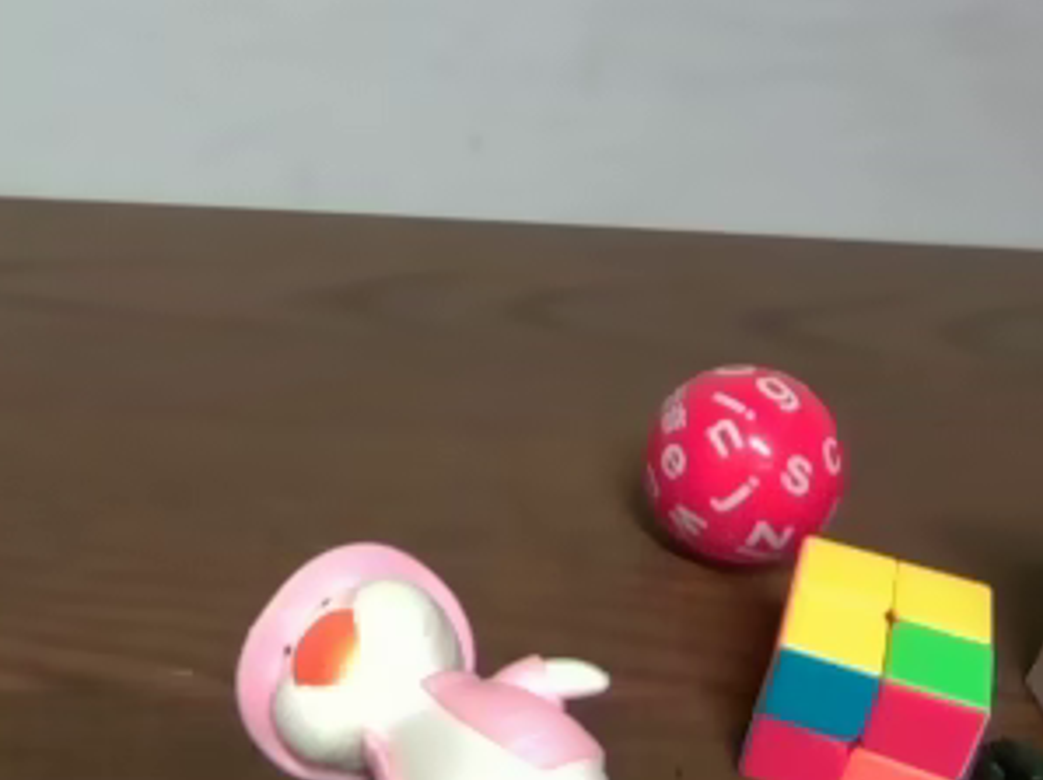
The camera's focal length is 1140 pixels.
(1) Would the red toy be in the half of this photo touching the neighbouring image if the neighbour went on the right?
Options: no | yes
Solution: yes
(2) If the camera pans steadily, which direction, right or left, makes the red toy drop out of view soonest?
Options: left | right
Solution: left
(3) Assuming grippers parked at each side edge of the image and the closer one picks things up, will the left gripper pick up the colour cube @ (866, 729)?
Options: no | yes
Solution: no
